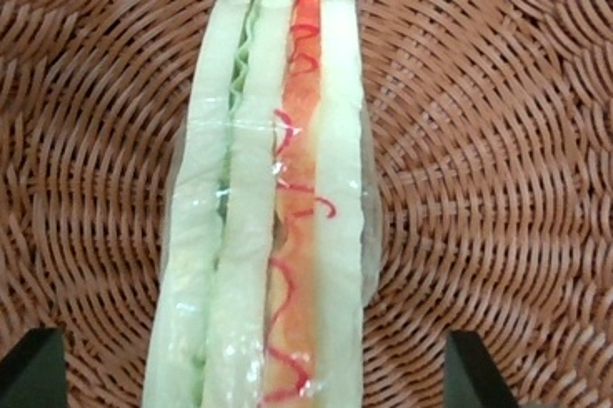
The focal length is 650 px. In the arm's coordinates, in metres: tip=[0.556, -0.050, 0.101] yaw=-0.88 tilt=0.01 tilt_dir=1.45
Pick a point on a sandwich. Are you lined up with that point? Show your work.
Sandwich: at (270, 258)
Spot straight below the gripper: (259, 340)
Error right in the image ≈ 0.003 m
Error up in the image ≈ 0.022 m
Image right, in the arm's axes = (cos(yaw), sin(yaw)) = (cos(-0.88), sin(-0.88)) = (0.637, -0.771)
Image up, in the arm's axes = (-sin(yaw), cos(yaw)) = (0.771, 0.637)
Move = error right × image right + error up × image up = 0.003 × (0.637, -0.771) + 0.022 × (0.771, 0.637) = (0.019, 0.012) m
Goal = tip + move = (0.556, -0.050) + (0.019, 0.012) = (0.575, -0.038) m
Distance to move = √(0.019² + 0.012²) = 0.022 m
Lined up (within 0.02 m)? 0.022 ≥ 0.02, so no
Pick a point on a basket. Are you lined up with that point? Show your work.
Basket: at (568, 59)
Spot straight below the gripper: (259, 340)
Error right in the image ≈ 0.107 m
Error up in the image ≈ 0.067 m
Image right, in the arm's axes = (cos(yaw), sin(yaw)) = (cos(-0.88), sin(-0.88)) = (0.637, -0.771)
Image up, in the arm's axes = (-sin(yaw), cos(yaw)) = (0.771, 0.637)
Move = error right × image right + error up × image up = 0.107 × (0.637, -0.771) + 0.067 × (0.771, 0.637) = (0.120, -0.040) m
Goal = tip + move = (0.556, -0.050) + (0.120, -0.040) = (0.676, -0.090) m
Distance to move = √(0.120² + (-0.040)²) = 0.126 m
Lined up (within 0.02 m)? 0.126 ≥ 0.02, so no
